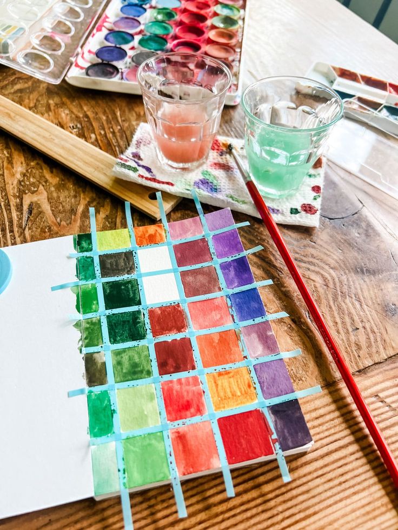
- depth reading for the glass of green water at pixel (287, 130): 491mm
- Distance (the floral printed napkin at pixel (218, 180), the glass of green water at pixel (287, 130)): 78mm
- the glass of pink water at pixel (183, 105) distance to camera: 515mm
